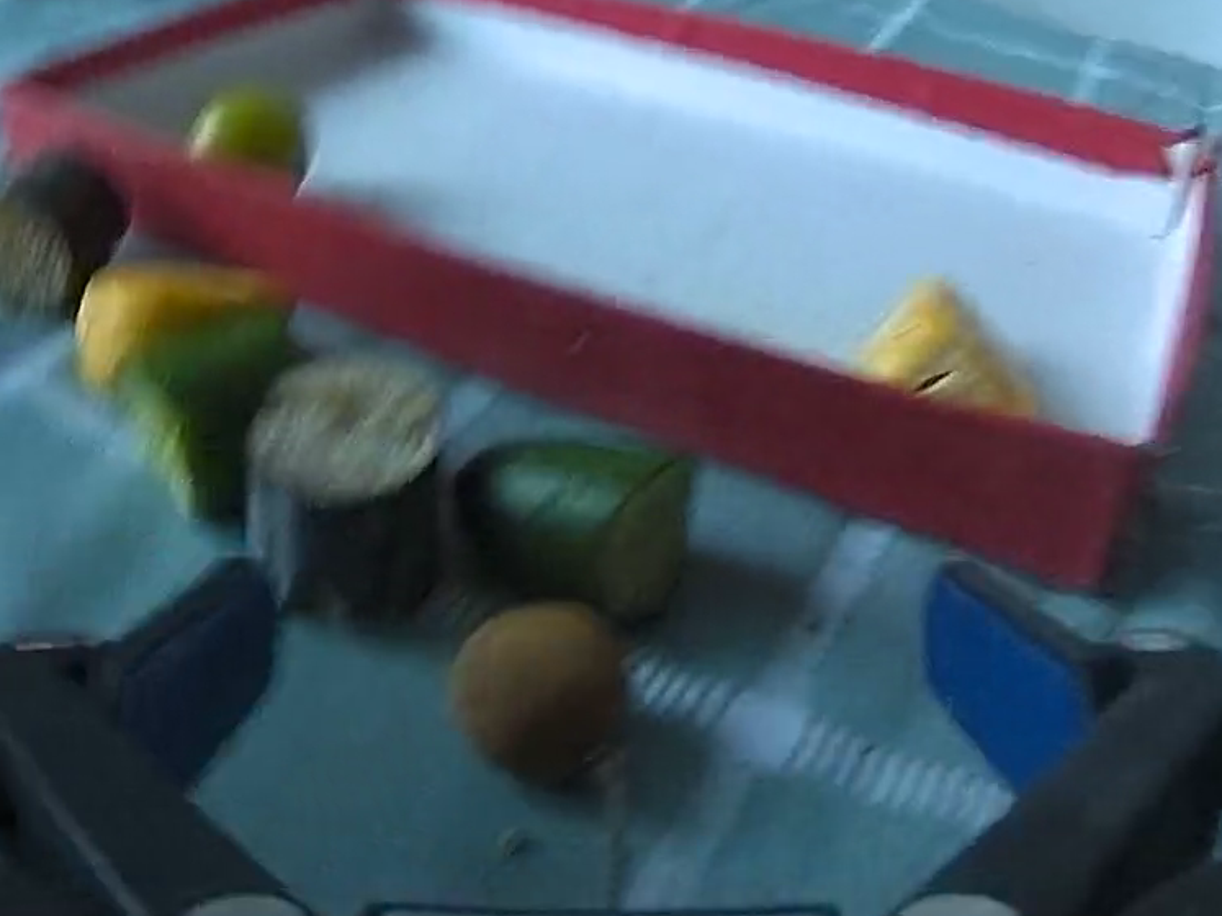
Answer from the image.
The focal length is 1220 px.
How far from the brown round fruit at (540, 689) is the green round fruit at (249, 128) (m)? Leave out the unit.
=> 0.190
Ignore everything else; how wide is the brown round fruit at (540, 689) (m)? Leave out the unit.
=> 0.028
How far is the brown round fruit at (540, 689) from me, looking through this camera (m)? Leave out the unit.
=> 0.172
